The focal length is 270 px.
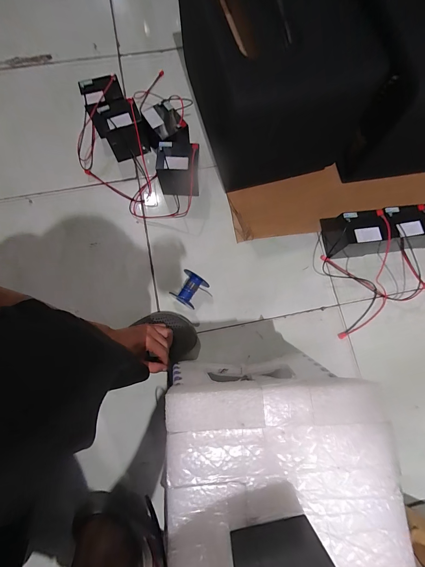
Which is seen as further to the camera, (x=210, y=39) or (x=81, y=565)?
(x=210, y=39)

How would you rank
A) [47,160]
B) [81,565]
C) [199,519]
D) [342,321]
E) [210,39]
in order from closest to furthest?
1. [199,519]
2. [81,565]
3. [342,321]
4. [210,39]
5. [47,160]

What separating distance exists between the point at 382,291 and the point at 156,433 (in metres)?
0.571

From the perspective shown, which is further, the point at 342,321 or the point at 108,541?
the point at 342,321

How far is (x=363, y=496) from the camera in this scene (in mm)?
246

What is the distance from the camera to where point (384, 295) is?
0.606 m

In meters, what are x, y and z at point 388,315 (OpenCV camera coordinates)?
(0.389, 0.070, 0.600)

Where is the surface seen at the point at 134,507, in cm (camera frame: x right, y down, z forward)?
(-14.1, 40.7, 49.4)

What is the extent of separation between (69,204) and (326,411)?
666 mm

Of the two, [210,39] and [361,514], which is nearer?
[361,514]

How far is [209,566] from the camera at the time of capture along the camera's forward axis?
9.12 inches

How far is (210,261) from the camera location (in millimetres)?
627

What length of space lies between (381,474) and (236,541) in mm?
143

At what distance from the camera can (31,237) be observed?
62.2cm

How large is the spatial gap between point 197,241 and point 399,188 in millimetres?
523

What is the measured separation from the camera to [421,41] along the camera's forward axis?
456 mm

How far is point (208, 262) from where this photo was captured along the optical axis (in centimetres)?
62.6

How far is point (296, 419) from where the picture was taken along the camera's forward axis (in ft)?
0.850

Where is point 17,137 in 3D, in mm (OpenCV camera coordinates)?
(-626, -470, 873)

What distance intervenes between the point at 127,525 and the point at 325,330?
1.707 feet

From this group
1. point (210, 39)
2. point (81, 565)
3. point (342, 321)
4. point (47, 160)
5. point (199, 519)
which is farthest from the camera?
point (47, 160)

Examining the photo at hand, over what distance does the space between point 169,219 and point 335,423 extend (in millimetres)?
527

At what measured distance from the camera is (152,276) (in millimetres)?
616
